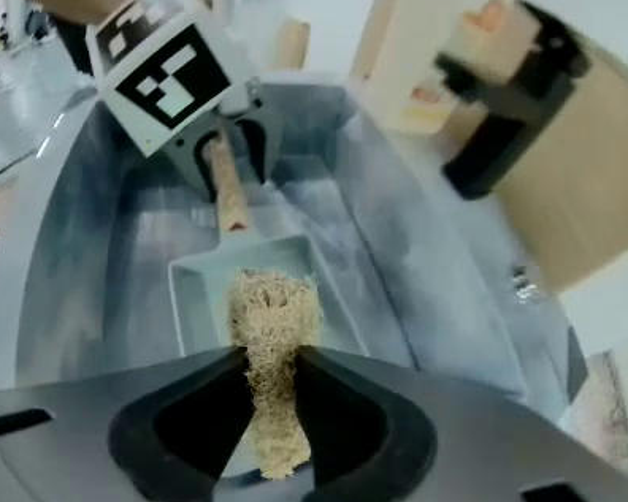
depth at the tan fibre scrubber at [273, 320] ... 102 mm
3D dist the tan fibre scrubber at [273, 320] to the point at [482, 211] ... 251 mm
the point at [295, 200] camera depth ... 352 mm
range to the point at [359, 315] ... 289 mm
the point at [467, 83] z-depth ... 105 mm
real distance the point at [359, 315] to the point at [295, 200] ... 187 mm
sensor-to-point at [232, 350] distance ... 95 mm
